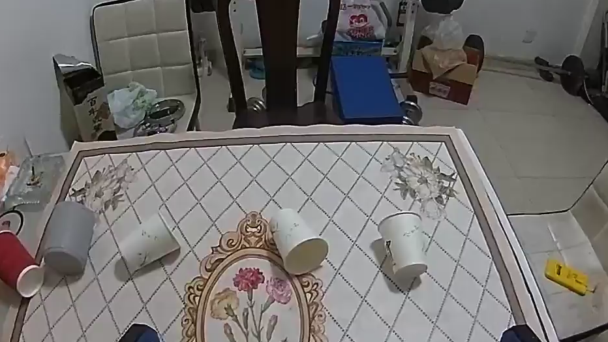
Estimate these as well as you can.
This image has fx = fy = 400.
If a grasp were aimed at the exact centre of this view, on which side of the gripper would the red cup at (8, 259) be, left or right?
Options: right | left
left

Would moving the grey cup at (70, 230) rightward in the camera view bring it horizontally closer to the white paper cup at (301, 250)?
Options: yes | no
yes

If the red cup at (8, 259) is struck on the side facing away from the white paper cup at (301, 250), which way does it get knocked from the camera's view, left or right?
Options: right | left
right

